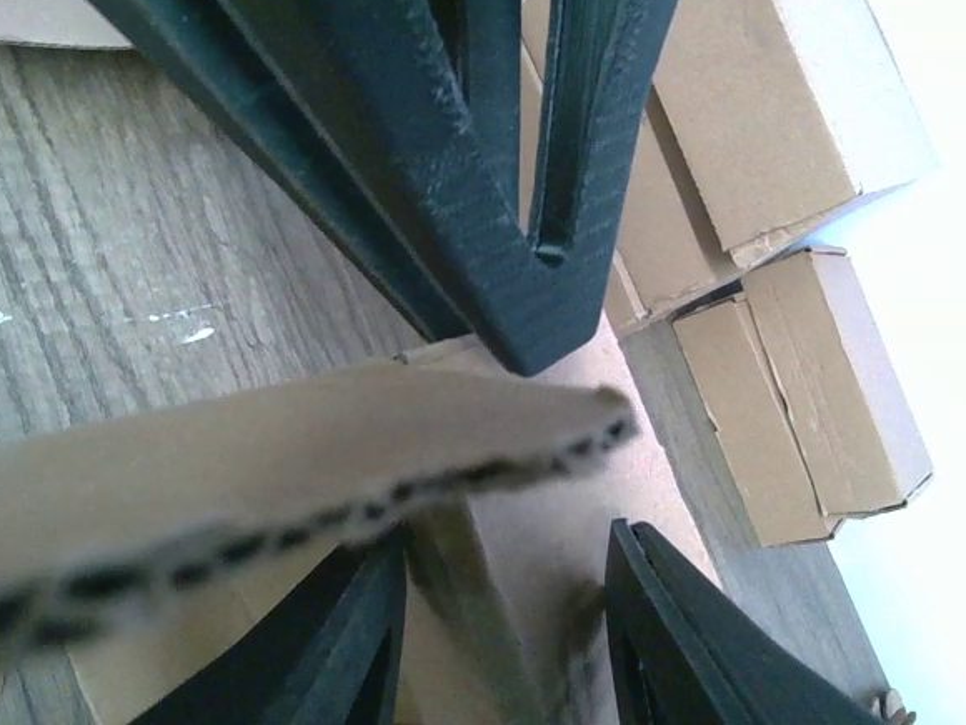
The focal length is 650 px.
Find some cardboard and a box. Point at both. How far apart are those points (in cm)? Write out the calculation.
Cardboard: pixel (780, 84), depth ≈ 26.6 cm
Box: pixel (798, 382), depth ≈ 44.9 cm
Difference across the image ≈ 16.8 cm
Depth difference = 44.9 - 26.6 = 18.3 cm
Straight-line distance = sqrt(difference across the image^2 + depth difference^2) = sqrt(16.8^2 + 18.3^2) = 24.8 cm
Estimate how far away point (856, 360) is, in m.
0.44
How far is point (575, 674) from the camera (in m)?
0.09
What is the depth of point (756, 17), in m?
0.27
